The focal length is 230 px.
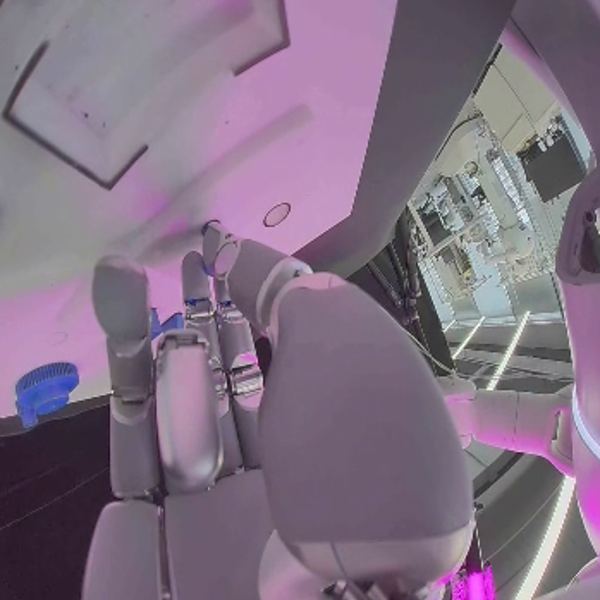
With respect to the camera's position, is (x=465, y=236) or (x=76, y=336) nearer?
(x=76, y=336)

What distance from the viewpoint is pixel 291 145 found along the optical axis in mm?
118

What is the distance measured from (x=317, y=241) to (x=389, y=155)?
0.11 m

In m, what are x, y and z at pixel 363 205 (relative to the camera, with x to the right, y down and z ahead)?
(0.074, -0.089, 0.261)

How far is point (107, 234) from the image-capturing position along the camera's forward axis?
0.278ft

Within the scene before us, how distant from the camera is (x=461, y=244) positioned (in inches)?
118.68

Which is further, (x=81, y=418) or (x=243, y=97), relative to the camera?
(x=81, y=418)

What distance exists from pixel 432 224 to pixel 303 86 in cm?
364.9

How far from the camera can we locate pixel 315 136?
123mm

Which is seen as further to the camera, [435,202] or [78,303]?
[435,202]

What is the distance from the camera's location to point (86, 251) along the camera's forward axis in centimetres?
8.2

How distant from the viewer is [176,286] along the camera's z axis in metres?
0.16

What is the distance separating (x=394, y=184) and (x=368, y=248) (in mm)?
230

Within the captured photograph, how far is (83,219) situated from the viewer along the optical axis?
0.07 meters

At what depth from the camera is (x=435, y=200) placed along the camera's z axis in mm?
3072

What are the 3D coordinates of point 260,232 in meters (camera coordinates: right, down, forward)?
(-0.029, -0.041, 0.171)

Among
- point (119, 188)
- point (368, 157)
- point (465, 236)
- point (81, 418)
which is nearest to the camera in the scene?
point (119, 188)

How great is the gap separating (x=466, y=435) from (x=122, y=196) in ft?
1.81

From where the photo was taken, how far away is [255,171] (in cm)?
11.7

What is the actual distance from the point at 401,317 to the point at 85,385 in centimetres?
72.4

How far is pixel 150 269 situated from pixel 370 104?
157 mm

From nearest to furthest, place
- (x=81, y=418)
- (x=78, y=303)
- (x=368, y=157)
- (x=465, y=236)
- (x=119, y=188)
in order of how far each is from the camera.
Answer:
(x=119, y=188), (x=78, y=303), (x=368, y=157), (x=81, y=418), (x=465, y=236)

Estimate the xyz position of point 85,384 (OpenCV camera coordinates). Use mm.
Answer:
(-239, 69, 182)
